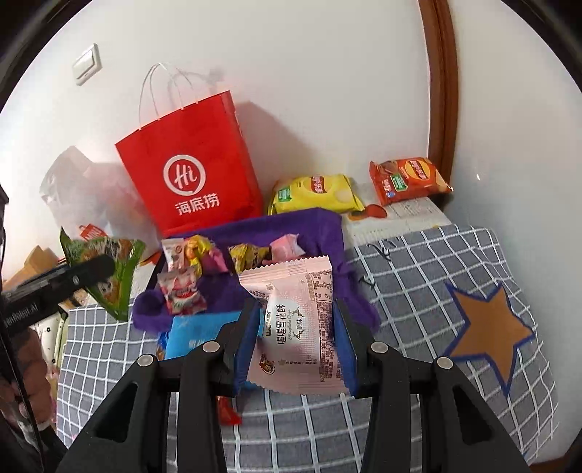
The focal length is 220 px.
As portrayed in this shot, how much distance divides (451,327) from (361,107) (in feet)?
1.501

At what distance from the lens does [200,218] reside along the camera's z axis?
0.419 meters

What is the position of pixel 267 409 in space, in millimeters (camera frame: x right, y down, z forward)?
(-32, 186, 208)

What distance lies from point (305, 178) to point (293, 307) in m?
0.406

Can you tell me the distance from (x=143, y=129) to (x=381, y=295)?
463 mm

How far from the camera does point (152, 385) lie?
52 millimetres

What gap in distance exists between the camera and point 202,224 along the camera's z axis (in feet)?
1.407

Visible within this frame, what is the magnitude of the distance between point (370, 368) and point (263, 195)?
1.613 feet

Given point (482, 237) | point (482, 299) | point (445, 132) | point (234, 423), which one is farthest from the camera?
point (445, 132)

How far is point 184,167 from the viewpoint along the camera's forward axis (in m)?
0.344

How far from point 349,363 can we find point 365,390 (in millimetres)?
14

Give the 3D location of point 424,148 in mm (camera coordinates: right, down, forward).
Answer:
(341, -263, 480)

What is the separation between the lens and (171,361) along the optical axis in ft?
0.230

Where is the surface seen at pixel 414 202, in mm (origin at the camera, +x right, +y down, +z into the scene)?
(264, -99, 442)

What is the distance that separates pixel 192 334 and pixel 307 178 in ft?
1.247

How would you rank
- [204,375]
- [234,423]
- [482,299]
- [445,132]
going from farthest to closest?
[445,132]
[482,299]
[234,423]
[204,375]

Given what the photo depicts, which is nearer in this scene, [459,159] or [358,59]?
[358,59]

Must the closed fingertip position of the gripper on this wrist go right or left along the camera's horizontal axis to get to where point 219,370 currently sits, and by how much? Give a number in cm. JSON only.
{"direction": "left", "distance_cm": 2.8}

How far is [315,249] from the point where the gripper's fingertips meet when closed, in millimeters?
240

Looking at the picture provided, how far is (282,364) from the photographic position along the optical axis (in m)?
0.103

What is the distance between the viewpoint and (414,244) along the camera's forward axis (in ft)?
1.123

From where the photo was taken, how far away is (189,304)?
0.290m

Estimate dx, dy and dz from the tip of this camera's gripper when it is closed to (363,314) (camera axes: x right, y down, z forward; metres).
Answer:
(0.084, 0.046, 0.132)

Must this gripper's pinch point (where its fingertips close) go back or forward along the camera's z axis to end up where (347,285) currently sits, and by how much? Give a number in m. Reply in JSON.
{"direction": "forward", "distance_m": 0.146}

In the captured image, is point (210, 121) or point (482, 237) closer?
point (210, 121)

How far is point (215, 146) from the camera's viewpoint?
0.326m
